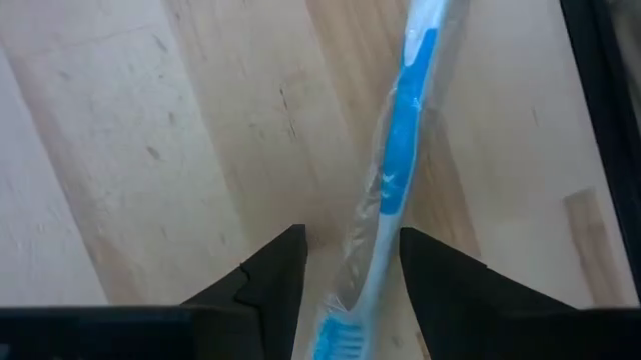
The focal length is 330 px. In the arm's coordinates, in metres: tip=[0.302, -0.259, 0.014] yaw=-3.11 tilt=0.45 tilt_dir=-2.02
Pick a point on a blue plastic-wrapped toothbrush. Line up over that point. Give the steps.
Blue plastic-wrapped toothbrush: pixel (396, 171)
Going straight down, the gripper lands at: (351, 238)
Gap right in the picture ≈ 0.014 m
Gap up in the picture ≈ 0.023 m
Picture right, in the arm's axes = (cos(yaw), sin(yaw)) = (cos(-3.11), sin(-3.11)) = (-1.000, -0.032)
Picture up, in the arm's axes = (-sin(yaw), cos(yaw)) = (0.032, -1.000)
Move = gap right × picture right + gap up × picture up = 0.014 × (-1.000, -0.032) + 0.023 × (0.032, -1.000) = (-0.013, -0.023) m
New position = tip + move = (0.302, -0.259) + (-0.013, -0.023) = (0.289, -0.282) m
Distance to move = √((-0.013)² + (-0.023)²) = 0.026 m
Already lined up (within 0.02 m)? 0.026 ≥ 0.02, so no
